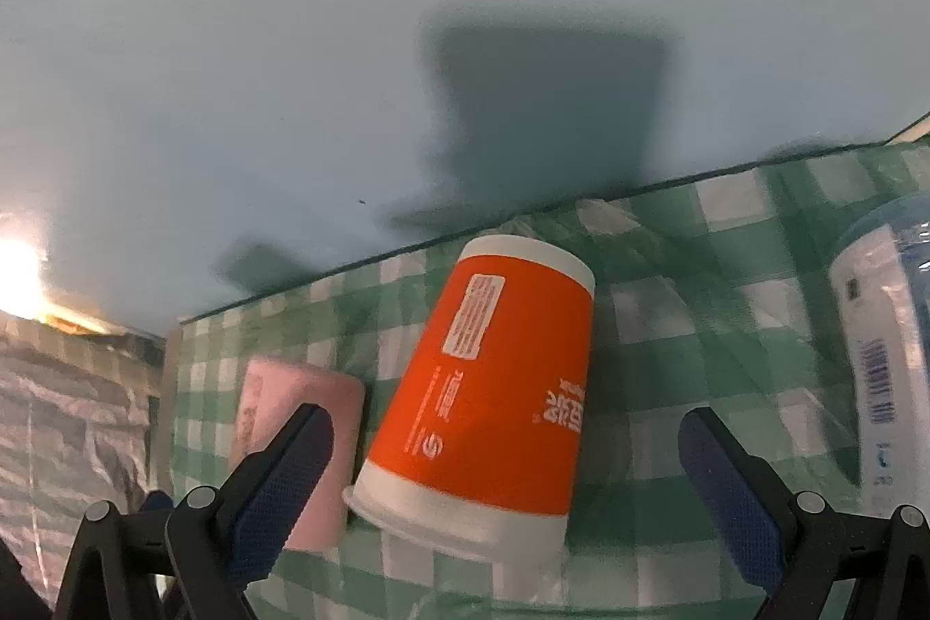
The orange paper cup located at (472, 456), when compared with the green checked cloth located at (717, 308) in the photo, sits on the left.
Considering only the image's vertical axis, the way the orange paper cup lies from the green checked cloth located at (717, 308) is down.
